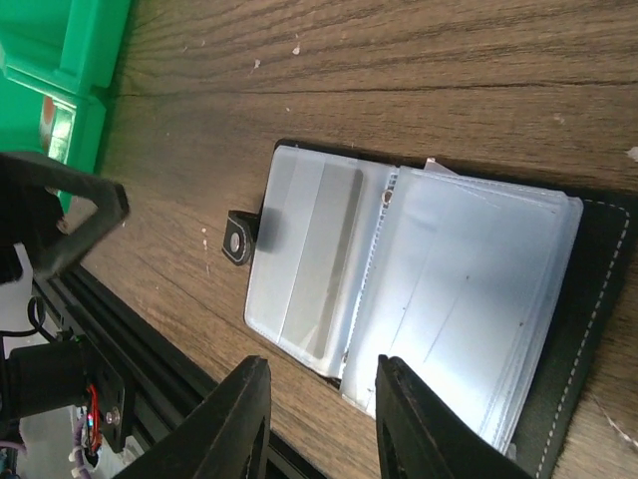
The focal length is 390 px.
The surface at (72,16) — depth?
32.3 cm.
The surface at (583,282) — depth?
11.1 cm.
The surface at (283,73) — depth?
20.9 cm.
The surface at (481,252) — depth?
12.5 cm.
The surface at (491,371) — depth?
12.3 cm.
